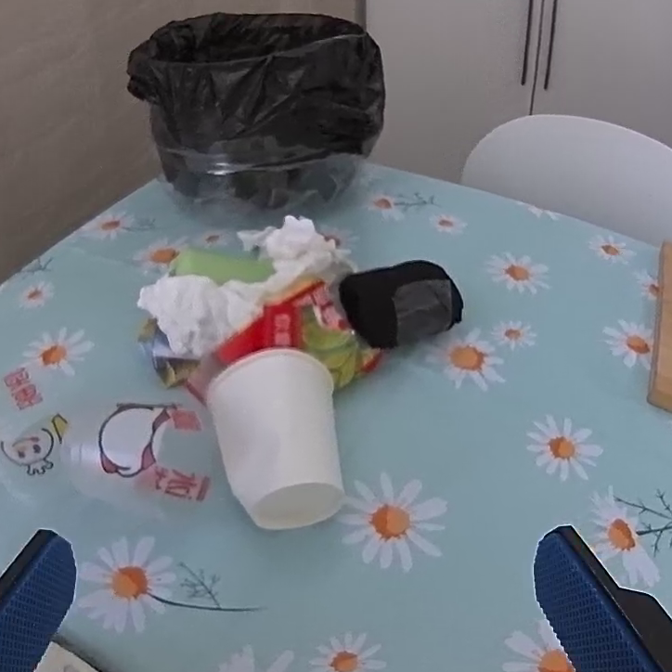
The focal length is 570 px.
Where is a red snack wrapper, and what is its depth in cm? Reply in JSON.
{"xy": [290, 325], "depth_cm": 38.3}
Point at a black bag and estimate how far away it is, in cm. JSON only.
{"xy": [263, 111], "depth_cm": 45.6}
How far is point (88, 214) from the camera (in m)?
0.86
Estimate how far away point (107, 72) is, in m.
0.77
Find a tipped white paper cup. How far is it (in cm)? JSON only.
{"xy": [281, 436], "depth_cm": 31.0}
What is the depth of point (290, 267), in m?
0.39
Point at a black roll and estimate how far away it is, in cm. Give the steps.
Pixel: (402, 302)
Edges: (346, 318), (458, 293)
Span in the image = sqrt((458 - 346)**2 + (318 - 293)**2) = 115 px
Physical span ~ 8.7 cm
Depth = focal length * physical span / span in the image = 570 * 8.7 / 115 = 43.1 cm
